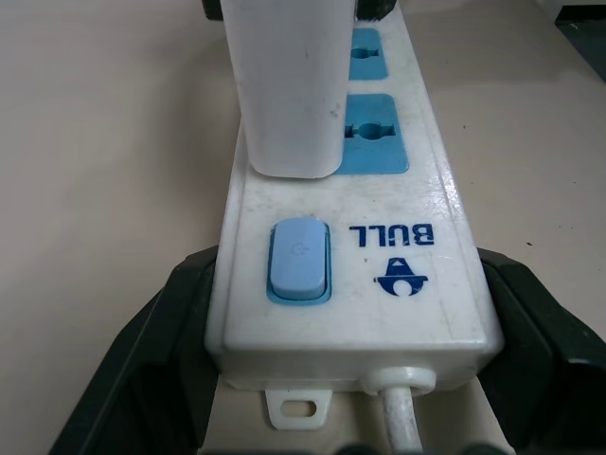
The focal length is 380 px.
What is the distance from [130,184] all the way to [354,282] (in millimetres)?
99

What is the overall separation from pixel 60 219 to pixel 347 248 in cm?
10.4

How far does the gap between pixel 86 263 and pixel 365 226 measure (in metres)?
0.09

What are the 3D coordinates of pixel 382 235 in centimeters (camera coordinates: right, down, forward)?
(1.7, 0.1, 8.3)

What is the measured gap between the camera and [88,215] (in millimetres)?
129

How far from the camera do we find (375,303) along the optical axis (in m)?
0.07

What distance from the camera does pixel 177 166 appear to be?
14.1 centimetres

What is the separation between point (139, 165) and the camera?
142 mm

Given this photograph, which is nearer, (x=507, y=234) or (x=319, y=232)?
(x=319, y=232)

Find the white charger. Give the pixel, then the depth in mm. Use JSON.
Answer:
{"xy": [288, 85], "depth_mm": 74}

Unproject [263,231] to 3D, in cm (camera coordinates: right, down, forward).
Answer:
(-0.9, 0.1, 8.6)

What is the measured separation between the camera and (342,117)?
85 mm

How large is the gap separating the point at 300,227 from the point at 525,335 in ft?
0.16

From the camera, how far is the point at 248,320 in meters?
0.07

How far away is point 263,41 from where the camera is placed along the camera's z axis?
6.7cm

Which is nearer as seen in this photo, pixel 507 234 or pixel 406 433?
pixel 406 433

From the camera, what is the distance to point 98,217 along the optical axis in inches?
5.04
